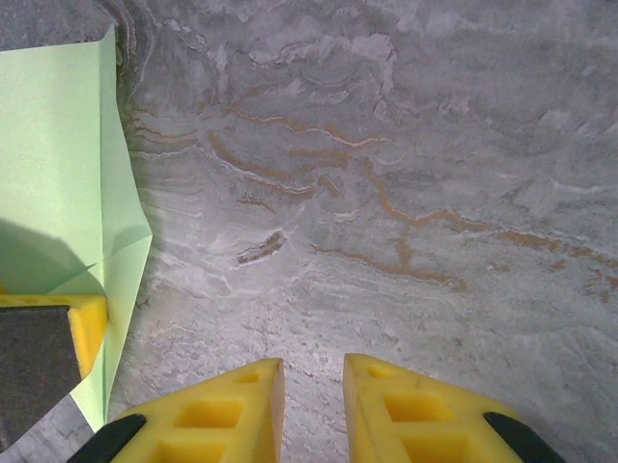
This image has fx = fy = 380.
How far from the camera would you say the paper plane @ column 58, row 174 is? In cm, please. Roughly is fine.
20
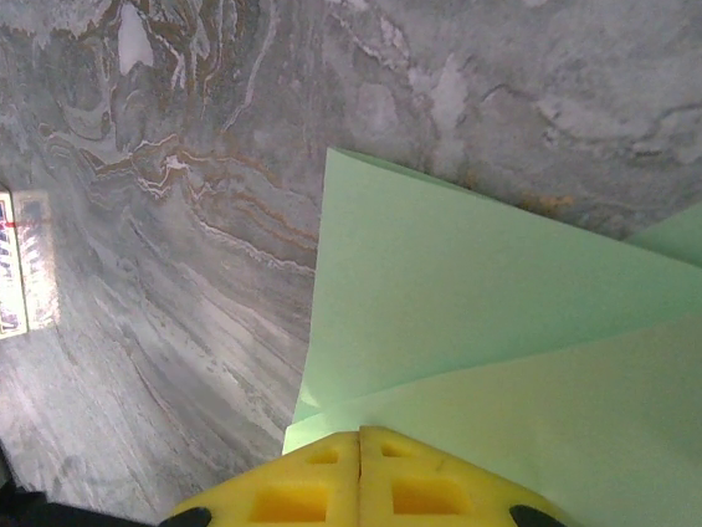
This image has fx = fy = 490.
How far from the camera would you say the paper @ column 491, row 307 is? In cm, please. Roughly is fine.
7
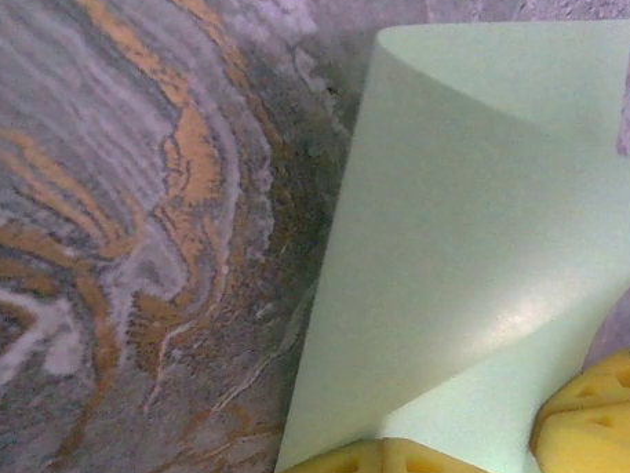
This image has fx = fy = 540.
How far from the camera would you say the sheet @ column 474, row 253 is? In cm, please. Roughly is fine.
9
